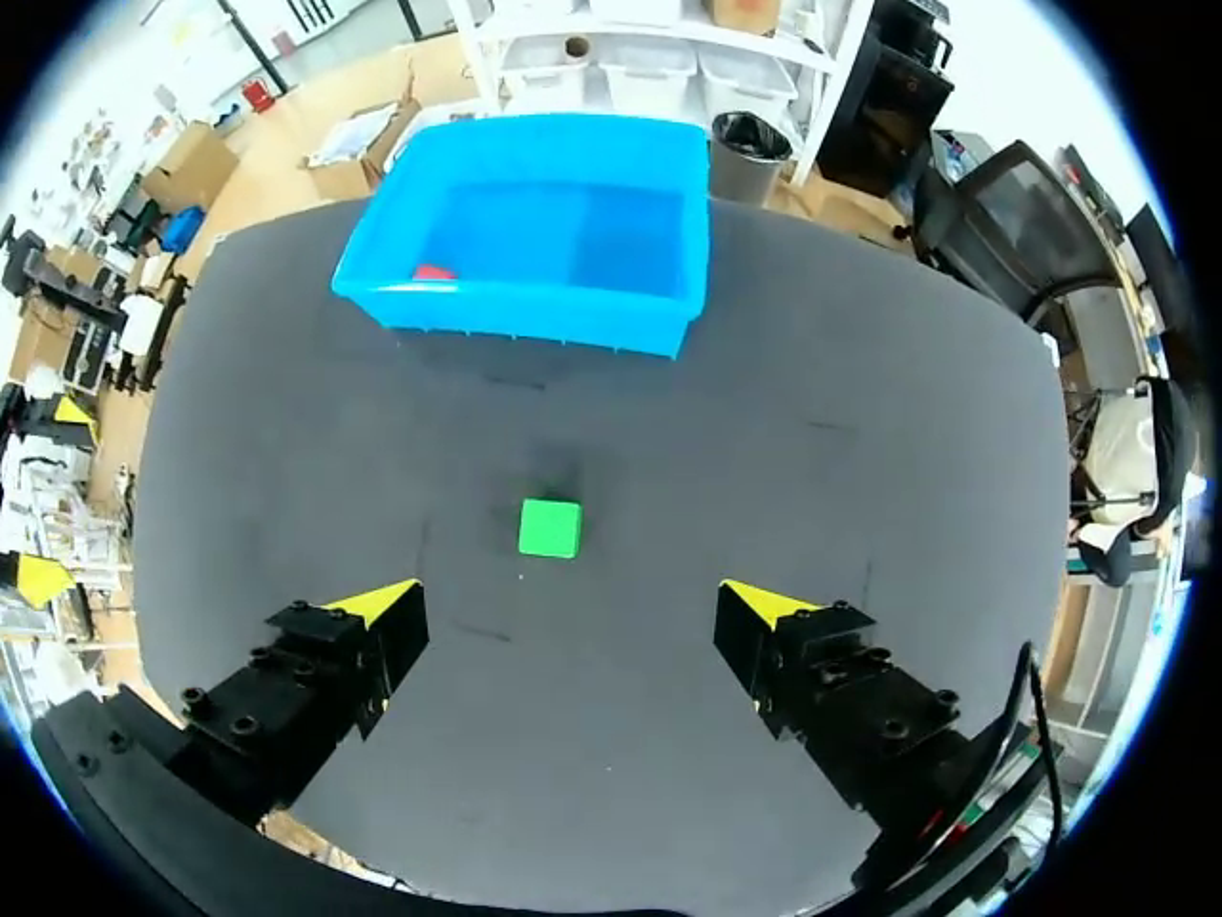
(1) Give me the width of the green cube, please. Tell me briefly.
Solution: The real width of the green cube is roughly 1.2 in.
